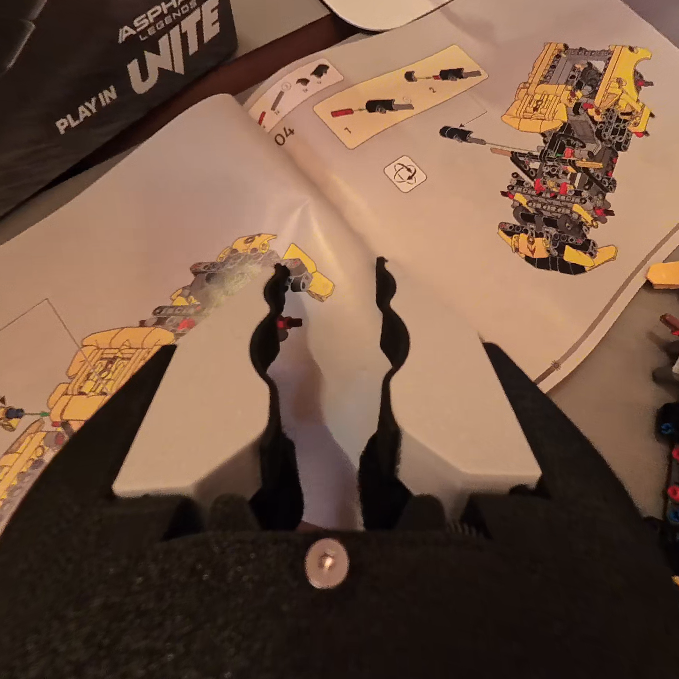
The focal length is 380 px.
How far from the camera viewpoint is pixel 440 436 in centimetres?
7.3

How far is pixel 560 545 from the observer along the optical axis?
5.9 cm

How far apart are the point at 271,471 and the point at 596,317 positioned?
0.161m

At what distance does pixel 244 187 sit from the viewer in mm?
149

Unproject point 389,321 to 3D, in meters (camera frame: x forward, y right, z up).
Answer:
(0.106, 0.014, 0.006)

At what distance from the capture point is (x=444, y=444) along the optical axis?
0.072 meters

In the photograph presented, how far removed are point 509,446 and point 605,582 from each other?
0.022 metres

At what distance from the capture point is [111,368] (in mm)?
147

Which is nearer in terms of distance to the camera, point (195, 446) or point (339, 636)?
point (339, 636)

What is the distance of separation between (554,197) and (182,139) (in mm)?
182

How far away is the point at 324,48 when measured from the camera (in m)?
0.199

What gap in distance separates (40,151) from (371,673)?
0.663 feet

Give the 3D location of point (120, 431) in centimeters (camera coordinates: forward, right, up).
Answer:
(7.3, -4.2, -1.7)

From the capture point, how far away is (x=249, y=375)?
85mm

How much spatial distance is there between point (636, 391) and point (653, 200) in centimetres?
10.6

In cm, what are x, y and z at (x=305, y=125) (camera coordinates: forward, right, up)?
(17.0, -1.6, 10.3)

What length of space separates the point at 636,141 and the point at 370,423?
0.222 m

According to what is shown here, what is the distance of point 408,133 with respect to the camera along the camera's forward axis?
178mm

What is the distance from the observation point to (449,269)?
0.165 meters
